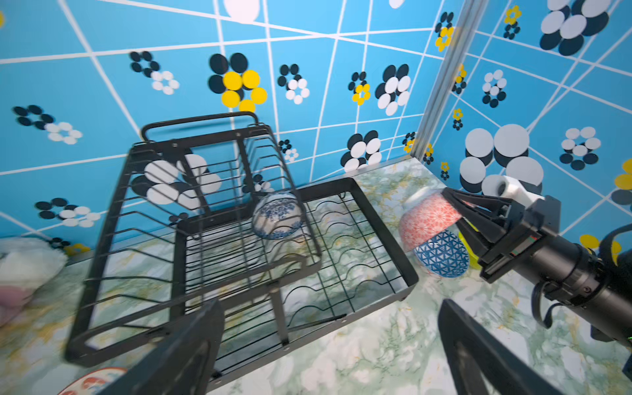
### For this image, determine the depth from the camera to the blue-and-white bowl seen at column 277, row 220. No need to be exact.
415 mm.

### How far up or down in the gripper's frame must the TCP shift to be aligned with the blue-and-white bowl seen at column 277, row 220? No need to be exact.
Down by 152 mm.

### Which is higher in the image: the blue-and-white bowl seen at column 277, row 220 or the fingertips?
The blue-and-white bowl seen at column 277, row 220.

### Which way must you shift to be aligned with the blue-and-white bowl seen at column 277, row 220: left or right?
Left.

